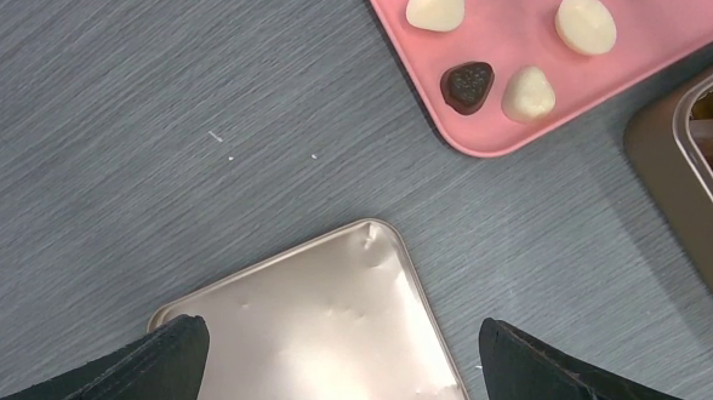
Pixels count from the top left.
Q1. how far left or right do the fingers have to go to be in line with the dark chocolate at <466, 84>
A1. right: 73 mm

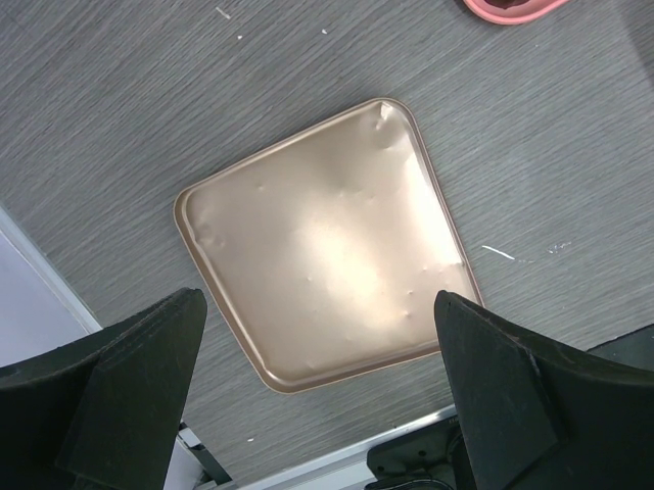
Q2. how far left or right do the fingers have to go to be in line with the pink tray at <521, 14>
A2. right: 114 mm

